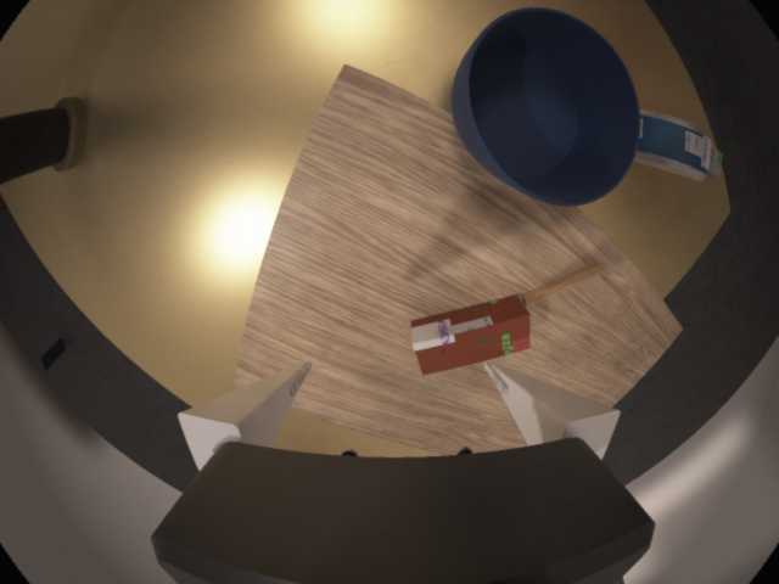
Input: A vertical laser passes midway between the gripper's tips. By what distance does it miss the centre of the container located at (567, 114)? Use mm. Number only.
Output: 179
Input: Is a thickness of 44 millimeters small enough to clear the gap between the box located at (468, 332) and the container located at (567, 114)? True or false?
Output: True
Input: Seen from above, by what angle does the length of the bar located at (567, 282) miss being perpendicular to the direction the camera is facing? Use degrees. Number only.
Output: 25
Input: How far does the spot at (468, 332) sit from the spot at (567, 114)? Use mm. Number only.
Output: 190
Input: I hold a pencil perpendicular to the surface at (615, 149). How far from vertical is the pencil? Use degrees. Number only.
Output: 89
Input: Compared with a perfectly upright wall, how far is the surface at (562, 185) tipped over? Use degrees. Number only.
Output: 5
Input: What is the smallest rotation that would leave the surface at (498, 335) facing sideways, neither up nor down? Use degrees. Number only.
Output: 90
